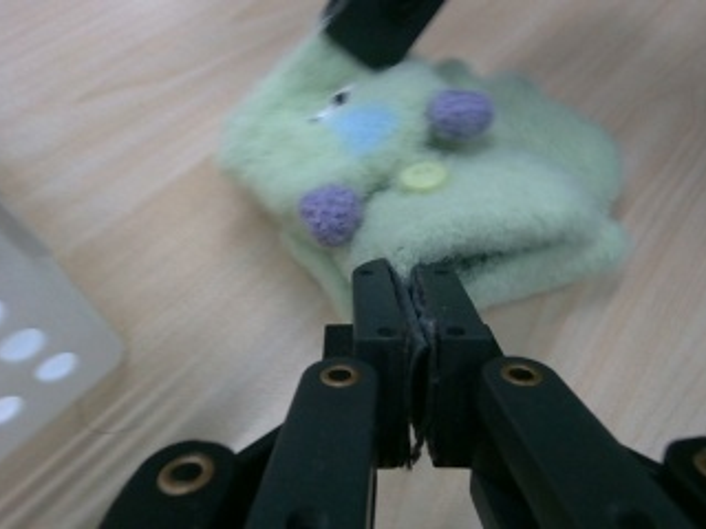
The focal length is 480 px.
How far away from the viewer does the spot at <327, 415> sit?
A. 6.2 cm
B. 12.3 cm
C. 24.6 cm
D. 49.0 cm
A
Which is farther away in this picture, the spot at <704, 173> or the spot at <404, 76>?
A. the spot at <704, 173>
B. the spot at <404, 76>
A
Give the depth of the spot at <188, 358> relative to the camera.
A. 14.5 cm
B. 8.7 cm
A
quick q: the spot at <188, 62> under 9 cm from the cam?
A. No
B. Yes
A
